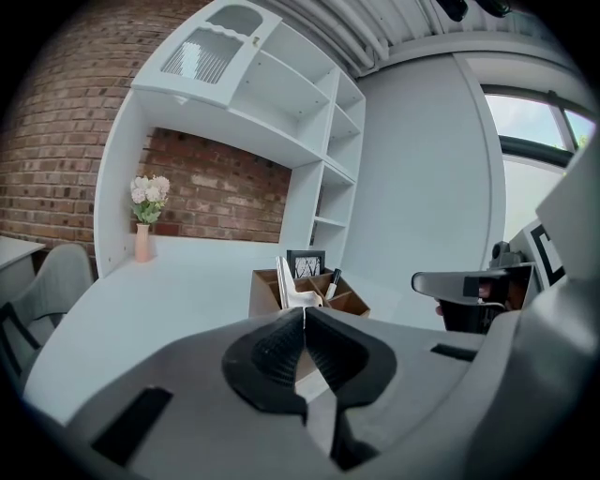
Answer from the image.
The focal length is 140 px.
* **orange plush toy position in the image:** no orange plush toy in this image
